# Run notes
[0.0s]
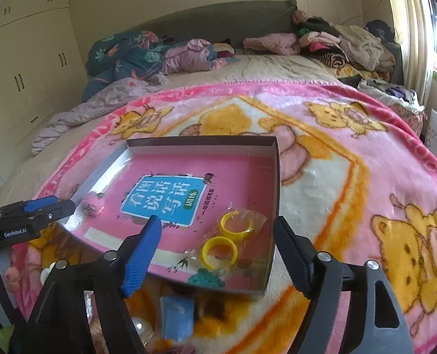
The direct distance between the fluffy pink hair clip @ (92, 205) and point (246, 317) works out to 256 millimeters.
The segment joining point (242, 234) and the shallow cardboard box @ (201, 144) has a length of 186 millimeters.
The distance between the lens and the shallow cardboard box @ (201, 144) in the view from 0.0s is 318 millimeters.
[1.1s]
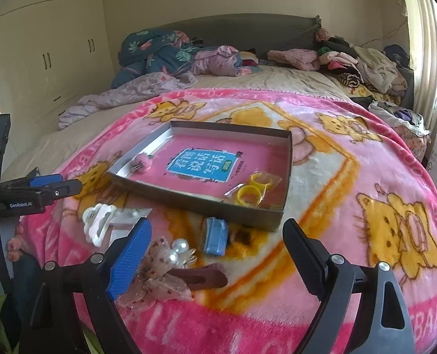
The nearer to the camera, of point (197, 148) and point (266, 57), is point (197, 148).
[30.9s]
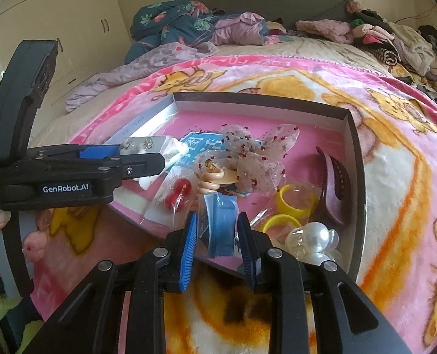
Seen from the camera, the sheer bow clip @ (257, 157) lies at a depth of 157 millimeters.
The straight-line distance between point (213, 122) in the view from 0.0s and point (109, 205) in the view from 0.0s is 287 millimeters.
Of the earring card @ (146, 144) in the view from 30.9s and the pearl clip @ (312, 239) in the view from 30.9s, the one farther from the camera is the earring card.
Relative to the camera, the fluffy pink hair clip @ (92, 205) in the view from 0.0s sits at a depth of 234 millimeters.
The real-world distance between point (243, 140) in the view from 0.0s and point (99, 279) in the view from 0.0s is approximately 273 millimeters.
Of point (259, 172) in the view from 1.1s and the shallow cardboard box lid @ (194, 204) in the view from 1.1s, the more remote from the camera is point (259, 172) in the view from 1.1s.
